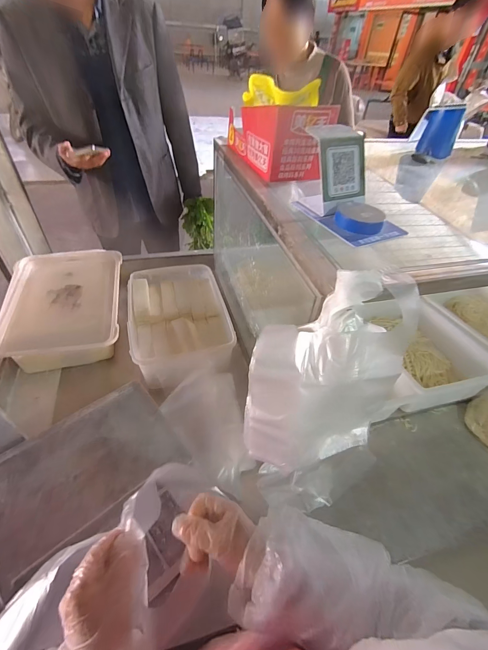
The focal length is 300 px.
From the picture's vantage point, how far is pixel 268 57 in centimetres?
130.2

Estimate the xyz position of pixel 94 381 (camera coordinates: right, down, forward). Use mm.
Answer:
(-419, 157, 831)

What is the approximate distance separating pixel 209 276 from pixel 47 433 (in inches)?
23.13

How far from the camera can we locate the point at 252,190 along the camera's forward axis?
1.962 ft

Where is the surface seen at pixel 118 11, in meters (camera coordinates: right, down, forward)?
(-0.377, -0.937, 0.903)

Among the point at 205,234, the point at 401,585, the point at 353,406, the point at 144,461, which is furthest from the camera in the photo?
the point at 205,234

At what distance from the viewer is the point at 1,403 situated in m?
0.71

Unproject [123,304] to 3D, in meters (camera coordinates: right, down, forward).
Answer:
(-0.343, -0.057, 0.846)

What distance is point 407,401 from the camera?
684 mm

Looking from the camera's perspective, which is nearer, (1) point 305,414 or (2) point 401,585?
(2) point 401,585

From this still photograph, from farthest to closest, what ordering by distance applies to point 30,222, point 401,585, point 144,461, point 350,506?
point 30,222 → point 350,506 → point 144,461 → point 401,585

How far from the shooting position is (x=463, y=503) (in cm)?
64.1

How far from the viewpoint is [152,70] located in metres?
1.01

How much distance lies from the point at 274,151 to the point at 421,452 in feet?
2.44

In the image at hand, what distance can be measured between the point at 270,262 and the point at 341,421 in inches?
11.99

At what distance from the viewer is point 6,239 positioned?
3.105 ft

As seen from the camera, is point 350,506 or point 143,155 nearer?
point 350,506

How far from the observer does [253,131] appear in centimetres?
63.3

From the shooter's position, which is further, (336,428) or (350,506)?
(350,506)

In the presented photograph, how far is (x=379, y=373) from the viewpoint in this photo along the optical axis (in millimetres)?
422

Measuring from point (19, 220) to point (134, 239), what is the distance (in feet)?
1.43

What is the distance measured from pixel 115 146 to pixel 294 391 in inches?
43.85
